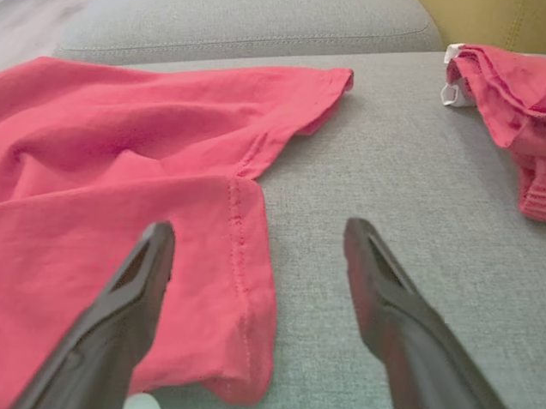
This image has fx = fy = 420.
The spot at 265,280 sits 17.4 centimetres from the camera.
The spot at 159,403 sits 14.9 centimetres from the camera.
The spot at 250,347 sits 14.6 centimetres from the camera.
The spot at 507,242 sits 20.3 centimetres from the camera.
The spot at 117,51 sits 54.0 centimetres from the camera.
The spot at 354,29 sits 54.4 centimetres from the camera.
